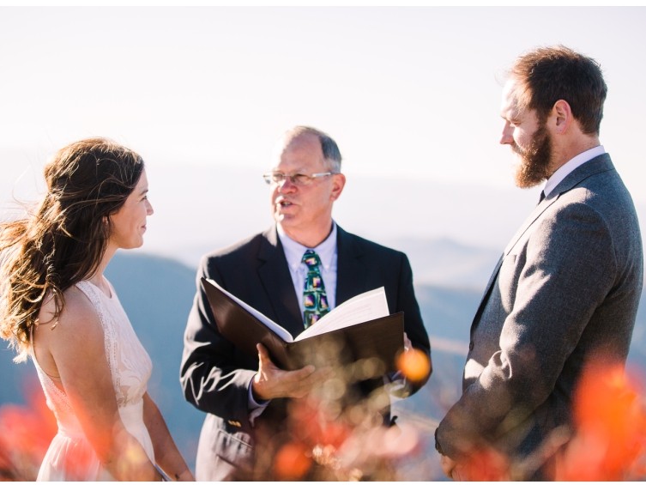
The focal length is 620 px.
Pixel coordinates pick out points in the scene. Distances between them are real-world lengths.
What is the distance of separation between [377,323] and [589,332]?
0.78m

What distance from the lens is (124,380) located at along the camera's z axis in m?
2.44

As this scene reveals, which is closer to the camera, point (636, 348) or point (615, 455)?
point (615, 455)

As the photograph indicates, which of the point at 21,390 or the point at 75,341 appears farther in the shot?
the point at 21,390

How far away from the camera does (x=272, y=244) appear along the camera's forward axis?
320 centimetres

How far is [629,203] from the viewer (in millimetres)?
2263

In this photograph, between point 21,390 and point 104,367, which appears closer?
point 104,367

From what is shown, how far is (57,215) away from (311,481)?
5.24 feet

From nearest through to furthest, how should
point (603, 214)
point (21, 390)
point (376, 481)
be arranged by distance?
point (603, 214) → point (376, 481) → point (21, 390)

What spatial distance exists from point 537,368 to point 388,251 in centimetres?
129

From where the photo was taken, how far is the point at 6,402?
4565mm

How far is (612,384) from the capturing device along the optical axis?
89.3 inches

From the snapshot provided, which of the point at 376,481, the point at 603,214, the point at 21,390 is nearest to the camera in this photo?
the point at 603,214

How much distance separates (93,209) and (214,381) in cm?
96

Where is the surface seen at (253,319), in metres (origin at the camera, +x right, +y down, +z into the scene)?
(-0.26, 0.28, 2.28)

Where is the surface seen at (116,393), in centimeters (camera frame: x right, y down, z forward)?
(-80, 59, 241)

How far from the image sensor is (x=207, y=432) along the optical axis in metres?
3.12

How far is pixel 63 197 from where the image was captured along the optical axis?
7.61 ft

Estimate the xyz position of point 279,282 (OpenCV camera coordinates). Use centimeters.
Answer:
(-22, 20, 307)

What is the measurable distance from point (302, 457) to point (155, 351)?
8.78ft

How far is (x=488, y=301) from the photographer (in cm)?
250

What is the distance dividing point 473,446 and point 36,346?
5.39ft

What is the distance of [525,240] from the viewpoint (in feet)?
7.63
